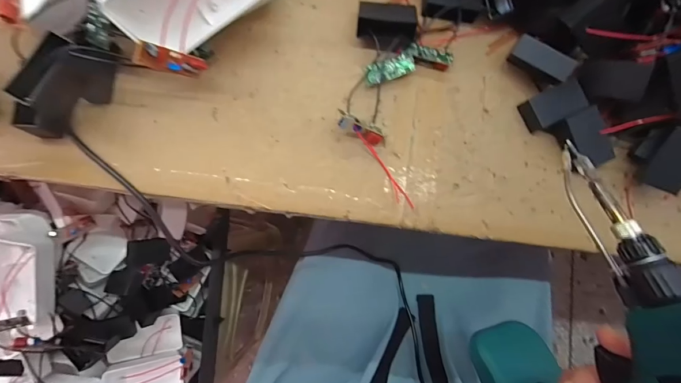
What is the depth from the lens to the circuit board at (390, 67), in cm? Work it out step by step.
Opposite edges: (365, 76), (414, 60)
Actual span parallel to the image plane ≈ 4.3 cm
Span in pixels = √((414 - 365)² + (76 - 60)²) = 52 px
Focal length ≈ 340 px
Distance = focal length × actual span / span in pixels = 340 × 4.3 / 52 = 28.1 cm
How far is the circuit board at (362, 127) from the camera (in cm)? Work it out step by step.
Opposite edges: (339, 117), (384, 141)
Actual span parallel to the image plane ≈ 4.2 cm
Span in pixels = √((384 - 339)² + (141 - 117)²) = 51 px
Distance = focal length × actual span / span in pixels = 340 × 4.2 / 51 = 28.0 cm
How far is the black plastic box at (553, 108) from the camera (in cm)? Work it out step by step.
Opposite edges: (523, 121), (582, 90)
Actual span parallel to the image plane ≈ 5.7 cm
Span in pixels = √((582 - 523)² + (121 - 90)²) = 67 px
Distance = focal length × actual span / span in pixels = 340 × 5.7 / 67 = 28.9 cm
